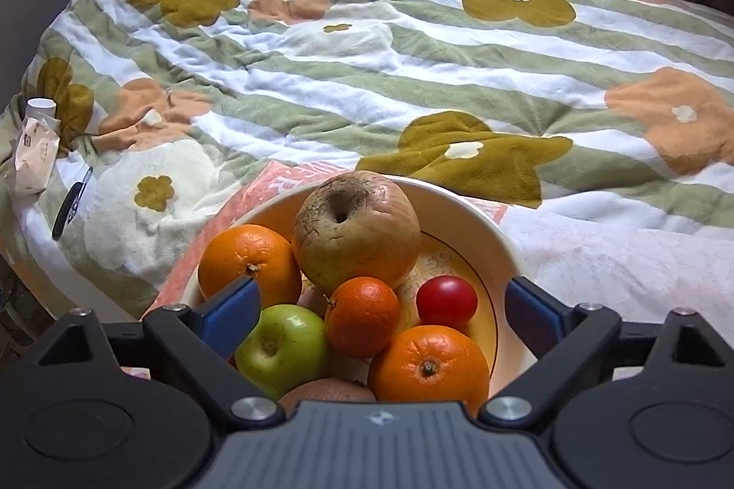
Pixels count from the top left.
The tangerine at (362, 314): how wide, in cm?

3.3 cm

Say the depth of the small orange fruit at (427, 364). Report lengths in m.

0.178 m

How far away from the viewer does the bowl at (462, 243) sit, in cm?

25.9 cm

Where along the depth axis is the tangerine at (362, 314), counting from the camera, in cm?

18.9 cm

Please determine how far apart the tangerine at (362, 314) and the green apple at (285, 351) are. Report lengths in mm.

41 mm

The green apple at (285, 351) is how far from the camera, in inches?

7.4 in

